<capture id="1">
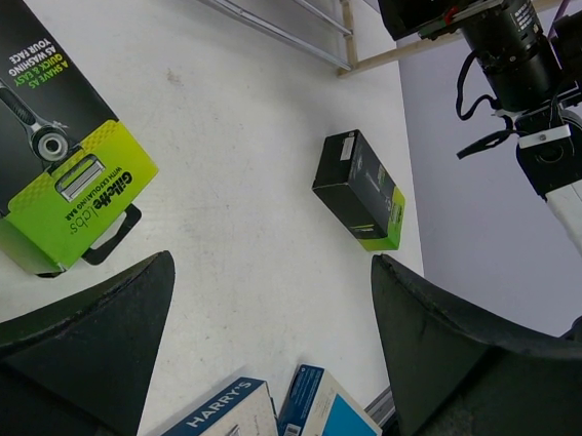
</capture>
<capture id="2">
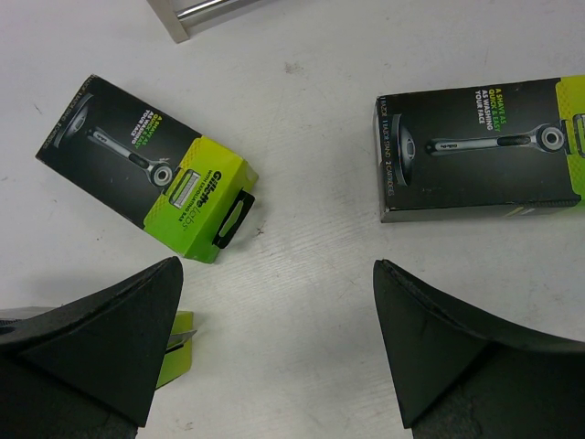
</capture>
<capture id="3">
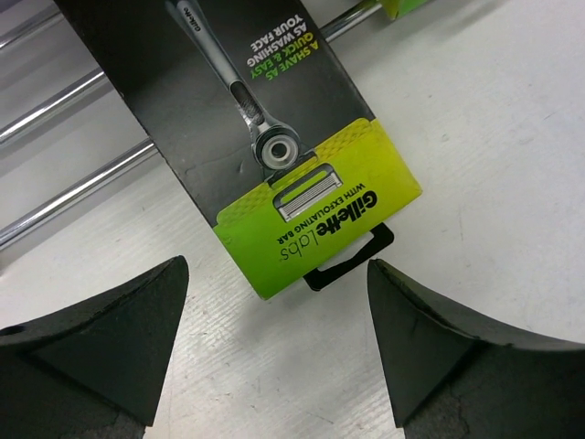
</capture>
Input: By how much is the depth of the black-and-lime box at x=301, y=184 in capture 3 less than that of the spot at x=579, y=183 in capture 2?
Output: 8.3 cm.
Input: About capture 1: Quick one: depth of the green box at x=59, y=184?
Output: 23.7 cm.
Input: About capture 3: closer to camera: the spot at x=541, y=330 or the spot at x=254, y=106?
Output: The spot at x=254, y=106.
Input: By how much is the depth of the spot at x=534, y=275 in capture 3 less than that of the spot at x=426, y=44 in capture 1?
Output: 34.1 cm.
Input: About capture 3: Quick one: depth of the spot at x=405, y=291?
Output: 10.6 cm.
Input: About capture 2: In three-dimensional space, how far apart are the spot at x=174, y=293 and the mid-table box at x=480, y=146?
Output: 24.4 cm.
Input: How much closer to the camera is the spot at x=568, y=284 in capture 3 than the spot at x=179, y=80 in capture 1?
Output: 16.7 cm.
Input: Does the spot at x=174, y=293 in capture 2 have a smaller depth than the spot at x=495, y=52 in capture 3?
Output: Yes.
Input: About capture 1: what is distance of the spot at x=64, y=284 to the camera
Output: 28.4 cm.
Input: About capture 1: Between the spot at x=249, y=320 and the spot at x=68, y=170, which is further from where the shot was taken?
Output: The spot at x=249, y=320.
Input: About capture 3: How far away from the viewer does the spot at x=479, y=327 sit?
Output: 7.9 cm.
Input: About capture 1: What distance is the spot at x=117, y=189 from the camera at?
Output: 26.7 cm.
